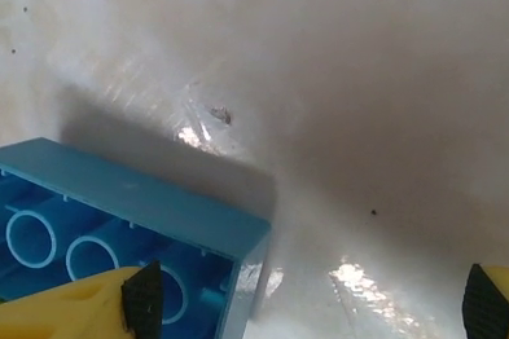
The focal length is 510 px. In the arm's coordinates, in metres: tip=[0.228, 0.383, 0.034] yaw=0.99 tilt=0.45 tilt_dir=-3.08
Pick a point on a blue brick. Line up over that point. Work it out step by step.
Blue brick: at (101, 224)
Where the gripper would land: (339, 245)
Error right in the picture ≈ -0.053 m
Error up in the picture ≈ 0.005 m
Picture right, in the arm's axes = (cos(yaw), sin(yaw)) = (cos(0.99), sin(0.99)) = (0.549, 0.836)
Picture up, in the arm's axes = (-sin(yaw), cos(yaw)) = (-0.836, 0.549)
Move = error right · picture right + error up · picture up = -0.053 · (0.549, 0.836) + 0.005 · (-0.836, 0.549) = (-0.033, -0.042) m
Goal = tip + move = (0.228, 0.383) + (-0.033, -0.042) = (0.195, 0.341) m
Distance to move = √((-0.033)² + (-0.042)²) = 0.053 m
Lined up before the move (within 0.02 m)? 0.053 ≥ 0.02, so no
